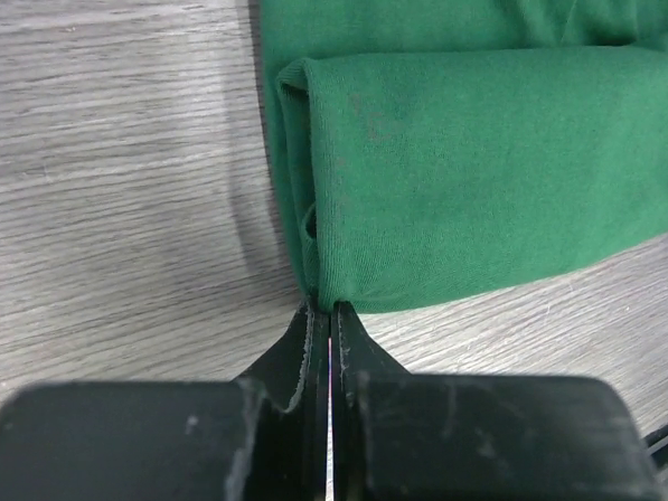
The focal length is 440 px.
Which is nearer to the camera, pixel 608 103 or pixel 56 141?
pixel 56 141

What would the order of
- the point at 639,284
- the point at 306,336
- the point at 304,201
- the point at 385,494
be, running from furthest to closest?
the point at 639,284 > the point at 304,201 > the point at 306,336 > the point at 385,494

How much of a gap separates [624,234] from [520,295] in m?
0.050

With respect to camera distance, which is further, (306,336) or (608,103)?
(608,103)

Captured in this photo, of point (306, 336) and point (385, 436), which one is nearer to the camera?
point (385, 436)

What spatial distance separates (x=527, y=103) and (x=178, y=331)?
0.136m

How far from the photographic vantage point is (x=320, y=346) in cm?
10.7

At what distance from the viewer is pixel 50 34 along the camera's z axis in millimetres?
108

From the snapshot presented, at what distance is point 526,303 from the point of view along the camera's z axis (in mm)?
207

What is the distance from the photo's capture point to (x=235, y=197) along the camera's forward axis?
0.136m

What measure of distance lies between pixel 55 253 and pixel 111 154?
0.031 metres

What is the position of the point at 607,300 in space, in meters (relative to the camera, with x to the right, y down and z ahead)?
(0.149, 0.027, 0.235)

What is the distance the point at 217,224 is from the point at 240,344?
4.2 cm

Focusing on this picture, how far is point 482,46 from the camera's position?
0.157m

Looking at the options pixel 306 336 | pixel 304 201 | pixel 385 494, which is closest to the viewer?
pixel 385 494

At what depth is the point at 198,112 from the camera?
0.126 m

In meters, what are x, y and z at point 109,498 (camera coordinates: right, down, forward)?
(-0.015, 0.017, 0.029)

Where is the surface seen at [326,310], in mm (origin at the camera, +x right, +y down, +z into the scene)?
(-2, 19, 138)

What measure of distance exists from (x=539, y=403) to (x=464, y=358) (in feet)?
0.572

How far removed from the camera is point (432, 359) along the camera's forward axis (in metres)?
0.189

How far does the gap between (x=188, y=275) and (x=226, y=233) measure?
0.057 ft

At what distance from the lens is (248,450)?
35mm

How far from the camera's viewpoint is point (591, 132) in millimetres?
157
